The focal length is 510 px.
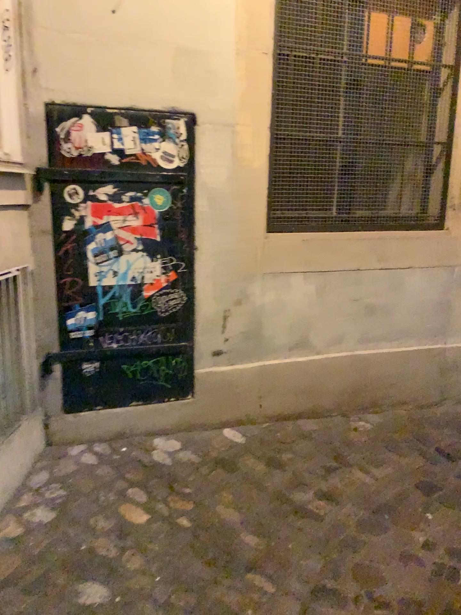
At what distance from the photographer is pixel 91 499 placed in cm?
187

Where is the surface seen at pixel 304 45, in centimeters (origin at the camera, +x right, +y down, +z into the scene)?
(34, -116, 231)

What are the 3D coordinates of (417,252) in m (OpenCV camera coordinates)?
(0.97, -0.25, 2.62)

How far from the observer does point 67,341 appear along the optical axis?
2141 mm

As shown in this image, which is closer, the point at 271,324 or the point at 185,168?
the point at 185,168

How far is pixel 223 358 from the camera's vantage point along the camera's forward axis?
2.39 metres

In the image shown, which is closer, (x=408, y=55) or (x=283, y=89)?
(x=283, y=89)

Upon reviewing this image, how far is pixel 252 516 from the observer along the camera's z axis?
6.04ft

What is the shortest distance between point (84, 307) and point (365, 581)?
1.44 m

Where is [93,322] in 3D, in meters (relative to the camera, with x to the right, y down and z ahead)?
(-0.58, 0.09, 2.15)

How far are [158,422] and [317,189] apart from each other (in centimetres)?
136

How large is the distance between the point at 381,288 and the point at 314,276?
402mm

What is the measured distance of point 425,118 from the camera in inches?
106

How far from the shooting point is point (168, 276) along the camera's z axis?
222 centimetres

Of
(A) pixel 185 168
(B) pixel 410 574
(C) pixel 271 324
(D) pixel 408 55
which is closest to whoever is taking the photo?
(B) pixel 410 574

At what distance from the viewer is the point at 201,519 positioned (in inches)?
71.3

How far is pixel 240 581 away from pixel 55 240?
1409 millimetres

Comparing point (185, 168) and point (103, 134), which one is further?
point (185, 168)

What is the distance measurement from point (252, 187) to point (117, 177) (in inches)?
23.2

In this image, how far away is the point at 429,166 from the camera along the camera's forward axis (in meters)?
2.75

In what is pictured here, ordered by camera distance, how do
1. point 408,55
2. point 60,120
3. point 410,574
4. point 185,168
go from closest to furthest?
point 410,574, point 60,120, point 185,168, point 408,55

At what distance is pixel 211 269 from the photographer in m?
2.29

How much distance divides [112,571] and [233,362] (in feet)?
3.53
